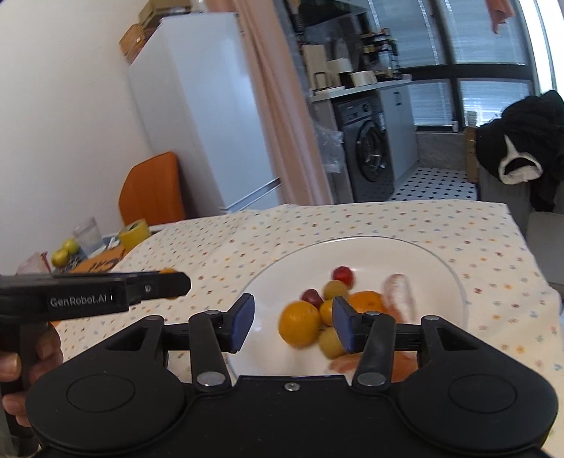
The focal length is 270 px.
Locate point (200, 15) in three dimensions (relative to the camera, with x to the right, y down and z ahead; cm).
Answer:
(-35.2, -89.9, 85.2)

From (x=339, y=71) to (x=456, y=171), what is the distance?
140.8 cm

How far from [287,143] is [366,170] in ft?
2.461

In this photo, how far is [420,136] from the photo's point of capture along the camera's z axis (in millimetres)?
2308

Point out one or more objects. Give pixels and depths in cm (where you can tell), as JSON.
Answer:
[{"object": "glass", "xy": [87, 233]}, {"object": "white plate", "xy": [423, 257], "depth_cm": 23.7}, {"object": "blurred mandarin", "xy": [300, 323], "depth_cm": 21.5}, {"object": "yellow tape roll", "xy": [135, 230], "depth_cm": 57.7}]

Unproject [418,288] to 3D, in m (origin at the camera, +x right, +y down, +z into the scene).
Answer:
(0.127, 0.055, 0.227)

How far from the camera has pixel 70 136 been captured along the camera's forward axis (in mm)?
1009

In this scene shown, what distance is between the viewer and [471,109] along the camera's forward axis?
1888mm

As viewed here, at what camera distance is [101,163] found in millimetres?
1163

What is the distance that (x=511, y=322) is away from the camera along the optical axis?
0.156 m

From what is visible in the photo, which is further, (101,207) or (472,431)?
(101,207)

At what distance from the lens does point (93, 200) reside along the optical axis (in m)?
1.162

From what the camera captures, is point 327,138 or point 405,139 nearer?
point 327,138

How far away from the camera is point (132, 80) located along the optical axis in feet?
3.697

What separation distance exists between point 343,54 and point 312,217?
2456 mm

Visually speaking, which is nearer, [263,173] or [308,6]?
[263,173]

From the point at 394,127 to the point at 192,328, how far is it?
229.5cm

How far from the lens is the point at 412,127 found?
7.381 ft
